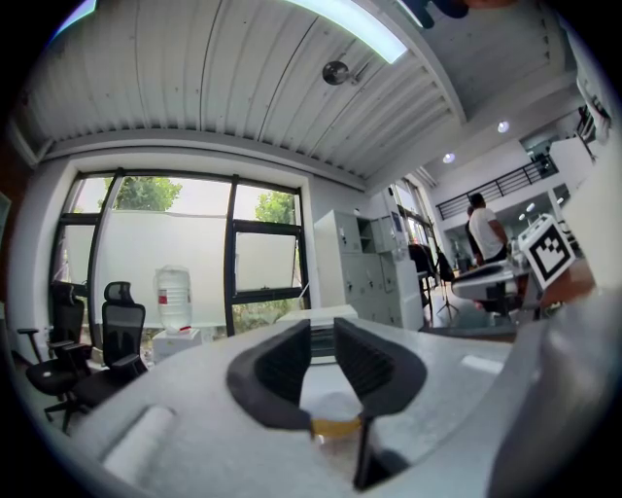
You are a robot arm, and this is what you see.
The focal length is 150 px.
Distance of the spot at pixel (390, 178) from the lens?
approximately 203.8 centimeters
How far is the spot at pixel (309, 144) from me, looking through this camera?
approximately 167.4 centimeters
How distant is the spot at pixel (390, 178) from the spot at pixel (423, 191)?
approximately 487.4 centimeters
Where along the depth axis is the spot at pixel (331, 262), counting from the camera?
approximately 137.8 centimeters
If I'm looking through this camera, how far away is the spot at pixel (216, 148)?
approximately 124.5 centimeters
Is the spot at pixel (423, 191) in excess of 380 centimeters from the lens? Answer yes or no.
yes
